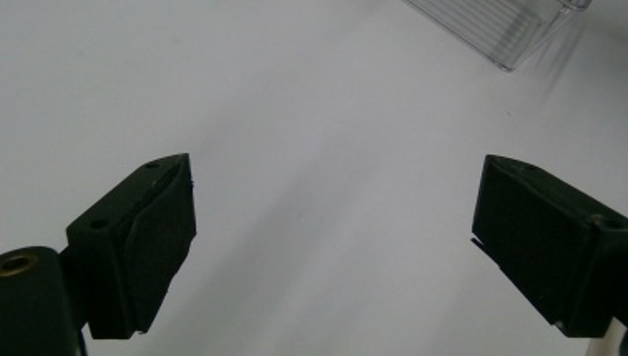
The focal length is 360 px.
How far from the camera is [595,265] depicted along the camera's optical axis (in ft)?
0.226

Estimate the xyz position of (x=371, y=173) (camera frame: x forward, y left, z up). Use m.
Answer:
(0.255, -0.040, 0.003)

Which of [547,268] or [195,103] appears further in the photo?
[195,103]

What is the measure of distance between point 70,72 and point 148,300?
0.757 ft

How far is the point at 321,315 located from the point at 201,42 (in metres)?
0.212

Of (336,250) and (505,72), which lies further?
(505,72)

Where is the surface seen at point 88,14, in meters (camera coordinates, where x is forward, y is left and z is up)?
(0.260, 0.166, 0.121)

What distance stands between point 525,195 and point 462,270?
0.175m

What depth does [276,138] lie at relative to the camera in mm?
251

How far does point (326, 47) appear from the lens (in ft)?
0.961

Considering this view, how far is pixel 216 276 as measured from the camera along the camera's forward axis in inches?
8.18

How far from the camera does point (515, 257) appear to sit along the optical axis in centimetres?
8.7

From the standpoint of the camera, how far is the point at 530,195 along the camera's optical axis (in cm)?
8.2

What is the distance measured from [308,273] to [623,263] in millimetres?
168

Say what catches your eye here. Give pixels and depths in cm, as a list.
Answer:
- tray [499, 7]: 35.5 cm

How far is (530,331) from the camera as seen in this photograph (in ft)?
0.766

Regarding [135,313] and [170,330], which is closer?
[135,313]

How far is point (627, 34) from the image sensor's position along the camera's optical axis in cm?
38.6
